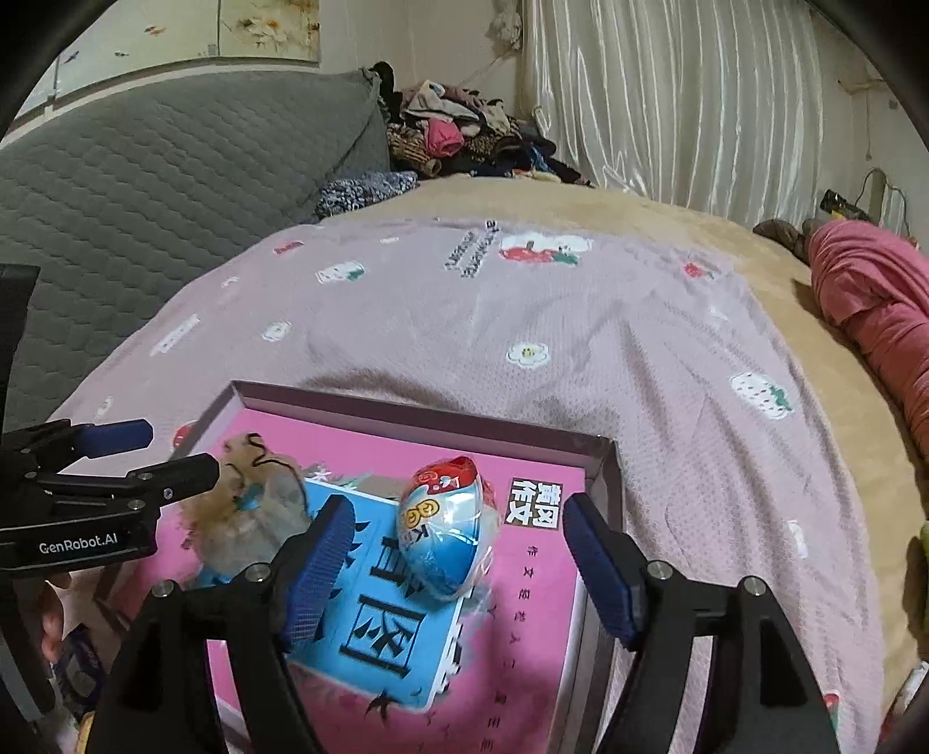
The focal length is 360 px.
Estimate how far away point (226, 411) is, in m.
0.262
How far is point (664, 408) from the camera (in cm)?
24.5
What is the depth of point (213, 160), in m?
0.551
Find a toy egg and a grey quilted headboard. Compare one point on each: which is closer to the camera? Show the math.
Toy egg: at (446, 514), depth ≈ 15.1 cm
Grey quilted headboard: at (201, 200), depth ≈ 55.8 cm
Comparison: 15.1 < 55.8
Closer to the camera: toy egg
